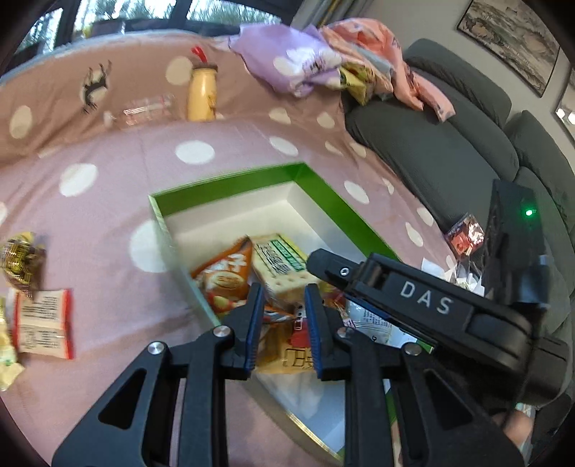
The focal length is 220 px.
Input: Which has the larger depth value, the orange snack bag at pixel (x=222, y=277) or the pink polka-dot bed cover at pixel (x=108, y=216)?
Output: The pink polka-dot bed cover.
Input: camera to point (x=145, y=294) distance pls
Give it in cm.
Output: Approx. 17.1 cm.
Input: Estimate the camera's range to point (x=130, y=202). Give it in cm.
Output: Approx. 22.1 cm.
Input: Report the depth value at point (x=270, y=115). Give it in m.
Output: Approx. 0.546 m.
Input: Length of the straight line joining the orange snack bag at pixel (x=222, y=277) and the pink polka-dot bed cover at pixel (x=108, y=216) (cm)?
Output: Approx. 17.7 cm.
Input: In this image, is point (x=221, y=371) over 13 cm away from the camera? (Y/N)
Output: N.
